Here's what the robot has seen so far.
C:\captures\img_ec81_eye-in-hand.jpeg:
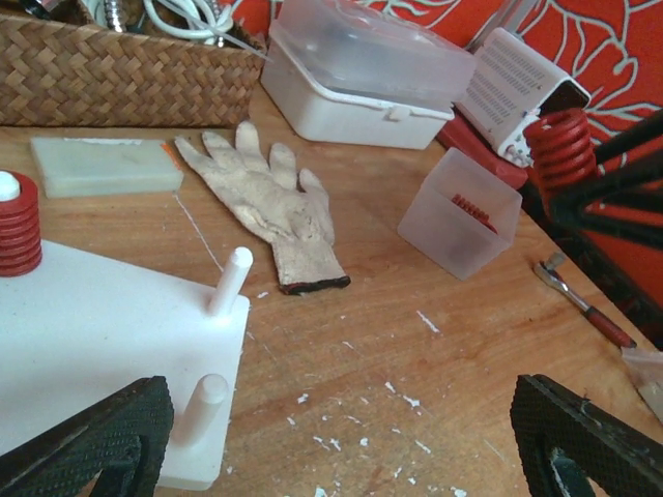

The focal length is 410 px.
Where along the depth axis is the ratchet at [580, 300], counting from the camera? 52cm.
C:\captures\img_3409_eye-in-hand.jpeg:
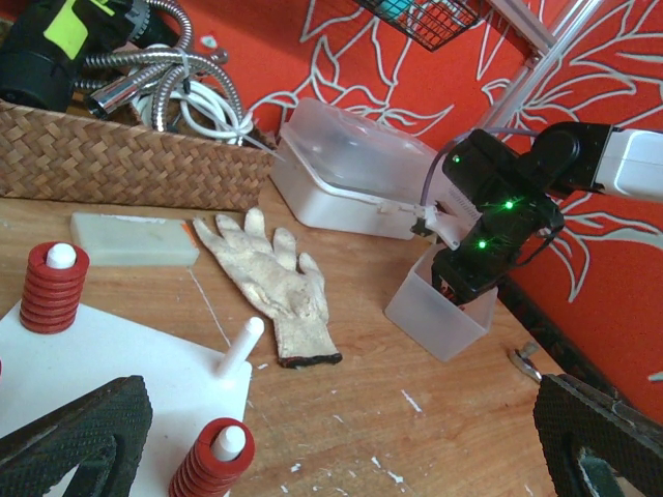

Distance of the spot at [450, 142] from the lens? 49cm.
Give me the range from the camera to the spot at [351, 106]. 69cm.
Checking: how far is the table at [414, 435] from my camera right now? 37cm.
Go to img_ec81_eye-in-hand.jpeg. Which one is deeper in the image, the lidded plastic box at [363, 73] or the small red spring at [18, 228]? The lidded plastic box.
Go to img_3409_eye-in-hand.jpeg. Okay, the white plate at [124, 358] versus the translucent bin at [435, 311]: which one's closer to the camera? The white plate.
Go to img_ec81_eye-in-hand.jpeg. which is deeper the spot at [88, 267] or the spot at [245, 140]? The spot at [245, 140].
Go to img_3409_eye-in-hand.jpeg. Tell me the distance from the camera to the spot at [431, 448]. 37cm.
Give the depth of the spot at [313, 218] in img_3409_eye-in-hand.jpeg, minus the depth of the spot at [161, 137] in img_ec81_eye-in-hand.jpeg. 17cm.
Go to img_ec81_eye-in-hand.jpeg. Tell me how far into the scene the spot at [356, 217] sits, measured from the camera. 44cm.
